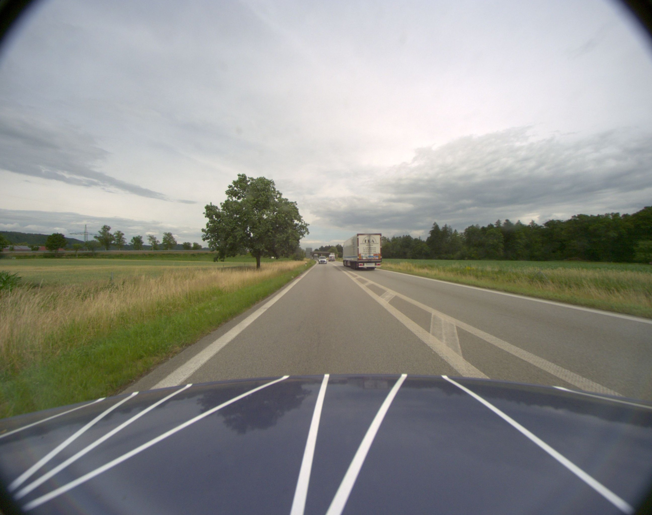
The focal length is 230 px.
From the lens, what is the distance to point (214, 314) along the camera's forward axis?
6.61 meters

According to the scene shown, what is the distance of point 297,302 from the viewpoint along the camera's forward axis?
333 inches

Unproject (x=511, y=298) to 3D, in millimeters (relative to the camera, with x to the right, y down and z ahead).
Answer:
(6771, 1405, 8423)

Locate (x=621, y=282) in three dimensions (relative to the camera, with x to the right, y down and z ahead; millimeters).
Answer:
(14647, 1129, 11377)

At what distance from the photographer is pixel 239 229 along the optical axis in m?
23.9

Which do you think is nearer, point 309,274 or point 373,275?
point 373,275

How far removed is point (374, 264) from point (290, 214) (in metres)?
11.3

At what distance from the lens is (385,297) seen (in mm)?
8996

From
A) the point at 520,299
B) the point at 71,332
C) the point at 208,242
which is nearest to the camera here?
the point at 71,332

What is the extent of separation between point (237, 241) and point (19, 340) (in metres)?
19.4

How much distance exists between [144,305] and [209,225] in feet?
75.1

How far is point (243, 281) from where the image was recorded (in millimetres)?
15837

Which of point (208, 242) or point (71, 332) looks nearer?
point (71, 332)

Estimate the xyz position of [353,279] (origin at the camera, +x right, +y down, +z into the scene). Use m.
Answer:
(1.91, 1.38, 16.47)

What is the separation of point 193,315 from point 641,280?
768 inches

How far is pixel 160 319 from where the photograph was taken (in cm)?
676

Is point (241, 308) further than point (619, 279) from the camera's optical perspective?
No

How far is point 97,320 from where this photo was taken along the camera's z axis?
591 cm

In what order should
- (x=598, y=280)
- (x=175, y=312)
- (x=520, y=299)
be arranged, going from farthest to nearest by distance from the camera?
1. (x=598, y=280)
2. (x=520, y=299)
3. (x=175, y=312)

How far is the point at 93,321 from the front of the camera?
6.04 m

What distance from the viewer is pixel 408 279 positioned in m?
15.6

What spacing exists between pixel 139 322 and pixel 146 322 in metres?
0.18

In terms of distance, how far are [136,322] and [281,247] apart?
18995 millimetres
